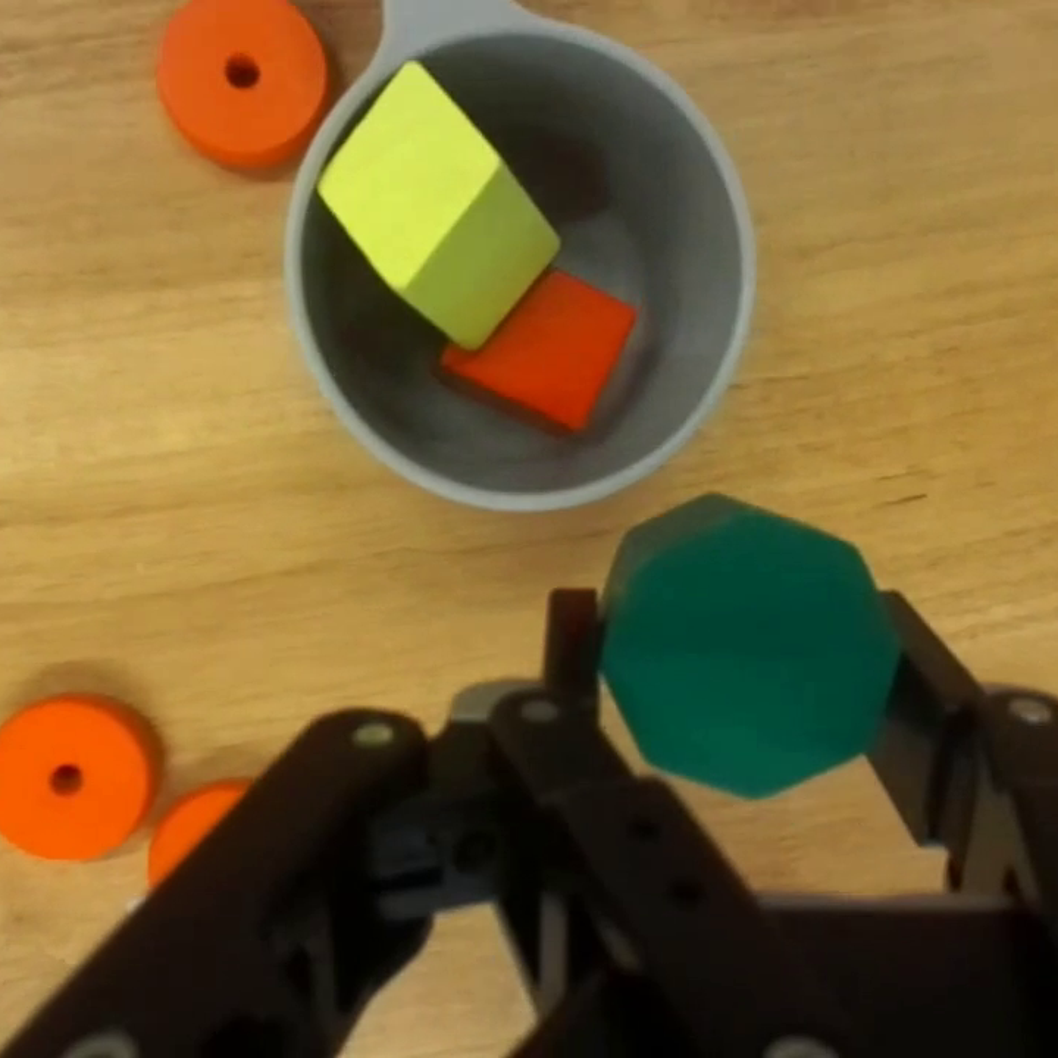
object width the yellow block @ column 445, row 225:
0.028 metres
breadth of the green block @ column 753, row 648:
0.042 metres
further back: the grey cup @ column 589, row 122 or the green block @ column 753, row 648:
the grey cup
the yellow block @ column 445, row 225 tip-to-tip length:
0.045 metres
